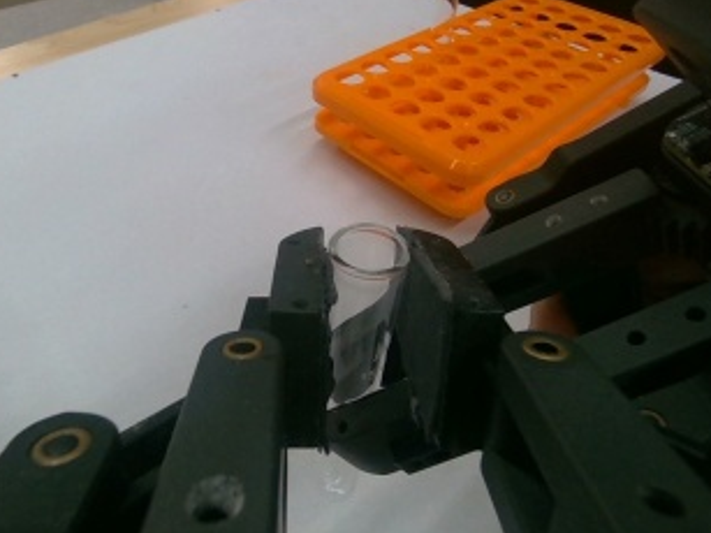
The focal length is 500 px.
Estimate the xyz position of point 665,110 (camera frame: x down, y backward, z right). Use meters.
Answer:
(-0.036, -0.122, 0.071)

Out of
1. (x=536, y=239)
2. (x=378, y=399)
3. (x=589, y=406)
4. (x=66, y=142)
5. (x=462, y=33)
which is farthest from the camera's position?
(x=462, y=33)

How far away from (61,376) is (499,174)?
23.6cm

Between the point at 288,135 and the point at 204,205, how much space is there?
8.8 centimetres

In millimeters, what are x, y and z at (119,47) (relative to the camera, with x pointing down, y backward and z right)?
(-188, -412, -203)

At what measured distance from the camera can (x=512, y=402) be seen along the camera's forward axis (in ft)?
0.233

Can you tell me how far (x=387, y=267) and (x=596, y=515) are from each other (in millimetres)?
60

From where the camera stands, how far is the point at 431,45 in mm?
344

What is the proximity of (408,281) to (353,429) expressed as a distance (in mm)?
30

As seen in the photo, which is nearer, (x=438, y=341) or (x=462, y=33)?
(x=438, y=341)

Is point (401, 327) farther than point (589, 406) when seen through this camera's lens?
Yes

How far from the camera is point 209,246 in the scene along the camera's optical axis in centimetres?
26.9

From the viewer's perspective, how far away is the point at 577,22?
15.02 inches

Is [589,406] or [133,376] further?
[133,376]

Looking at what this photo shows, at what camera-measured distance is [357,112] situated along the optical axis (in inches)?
11.32

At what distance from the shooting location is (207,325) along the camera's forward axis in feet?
0.770

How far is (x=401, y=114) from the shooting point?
29.4 cm

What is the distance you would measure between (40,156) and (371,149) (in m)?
0.214

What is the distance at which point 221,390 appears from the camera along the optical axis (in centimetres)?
6.4

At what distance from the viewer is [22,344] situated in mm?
217

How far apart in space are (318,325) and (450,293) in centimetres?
2.2

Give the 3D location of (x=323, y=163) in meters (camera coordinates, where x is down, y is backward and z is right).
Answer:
(-0.067, -0.326, -0.022)

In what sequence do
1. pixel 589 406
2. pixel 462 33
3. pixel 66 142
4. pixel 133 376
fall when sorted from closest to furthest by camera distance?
pixel 589 406
pixel 133 376
pixel 66 142
pixel 462 33
